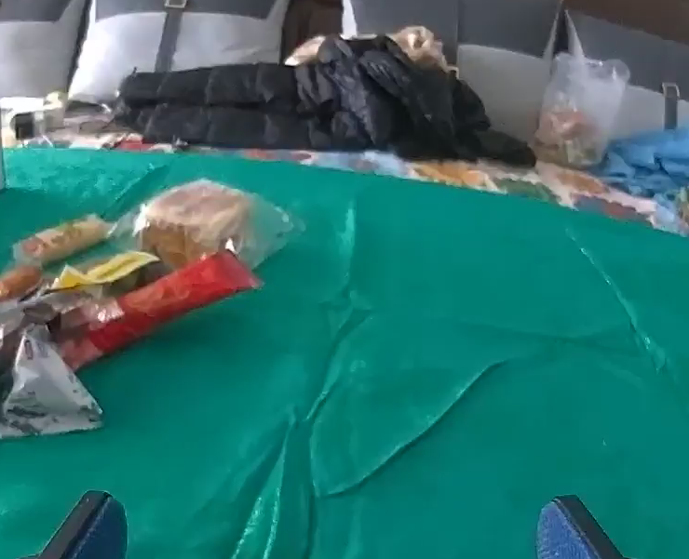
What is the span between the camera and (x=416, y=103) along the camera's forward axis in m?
1.05

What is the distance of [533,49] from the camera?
4.424ft

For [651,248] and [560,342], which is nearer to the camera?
[560,342]

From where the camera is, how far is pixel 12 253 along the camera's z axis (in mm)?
428

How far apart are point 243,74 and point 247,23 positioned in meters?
0.27

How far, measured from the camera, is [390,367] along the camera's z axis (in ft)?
1.14

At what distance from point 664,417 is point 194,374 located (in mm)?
300

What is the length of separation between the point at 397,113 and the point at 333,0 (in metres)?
0.58

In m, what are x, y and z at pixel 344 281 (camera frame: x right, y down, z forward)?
(0.000, 0.001, 0.440)

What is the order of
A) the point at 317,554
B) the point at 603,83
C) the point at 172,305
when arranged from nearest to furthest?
the point at 317,554 → the point at 172,305 → the point at 603,83

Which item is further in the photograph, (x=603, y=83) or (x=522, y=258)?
(x=603, y=83)

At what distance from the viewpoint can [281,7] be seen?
4.586 feet

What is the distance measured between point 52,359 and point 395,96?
93.3 centimetres

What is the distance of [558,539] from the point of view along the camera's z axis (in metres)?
0.10

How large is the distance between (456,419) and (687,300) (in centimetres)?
35.1

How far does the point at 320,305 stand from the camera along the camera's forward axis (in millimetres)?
403

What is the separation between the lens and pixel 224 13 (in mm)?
1333

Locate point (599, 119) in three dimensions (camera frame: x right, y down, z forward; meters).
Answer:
(0.635, -0.414, 1.306)

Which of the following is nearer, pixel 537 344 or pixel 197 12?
pixel 537 344

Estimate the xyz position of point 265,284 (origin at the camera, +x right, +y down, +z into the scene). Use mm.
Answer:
(-58, 3, 421)

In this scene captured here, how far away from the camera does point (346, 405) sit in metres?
0.31

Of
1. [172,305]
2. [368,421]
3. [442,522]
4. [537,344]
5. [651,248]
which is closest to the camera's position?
[442,522]

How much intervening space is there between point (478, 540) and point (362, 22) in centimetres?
135.8
